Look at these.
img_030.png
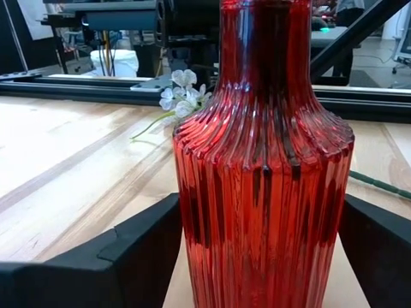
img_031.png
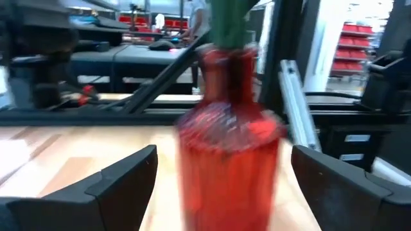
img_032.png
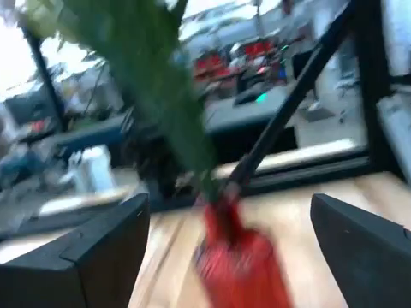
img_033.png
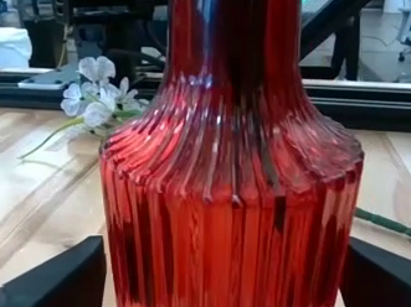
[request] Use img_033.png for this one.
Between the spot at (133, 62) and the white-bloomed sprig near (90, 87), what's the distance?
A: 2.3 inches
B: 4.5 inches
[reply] A
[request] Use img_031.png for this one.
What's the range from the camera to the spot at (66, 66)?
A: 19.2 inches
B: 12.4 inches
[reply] B
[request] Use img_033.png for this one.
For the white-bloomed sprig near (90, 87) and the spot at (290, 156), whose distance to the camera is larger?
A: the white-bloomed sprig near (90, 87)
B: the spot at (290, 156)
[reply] A
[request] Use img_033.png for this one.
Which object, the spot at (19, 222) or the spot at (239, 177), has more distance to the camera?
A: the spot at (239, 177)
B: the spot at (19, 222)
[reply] B
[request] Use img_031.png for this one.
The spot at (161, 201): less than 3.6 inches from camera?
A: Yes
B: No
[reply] B
